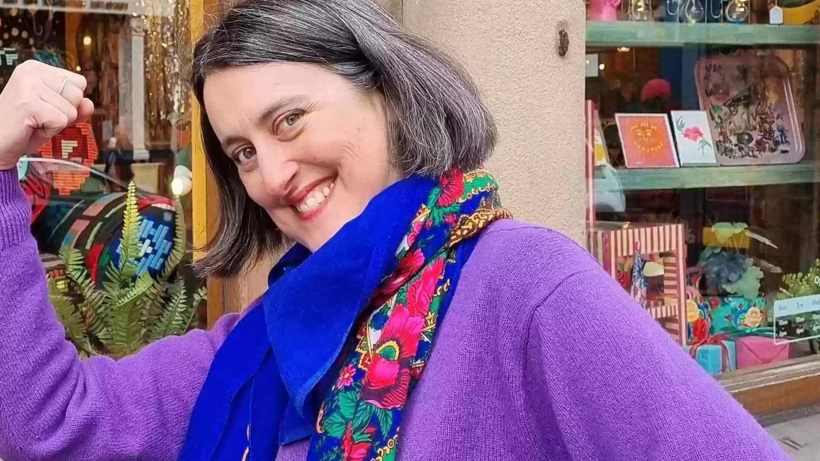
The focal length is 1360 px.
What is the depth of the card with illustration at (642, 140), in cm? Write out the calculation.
Edges: (619, 141), (674, 141)
Real size ≈ 15.9 cm
Size in the image = 674 - 619 = 55 px
Depth = focal length * real size / size in the image = 1360 * 15.9 / 55 = 393.2 cm
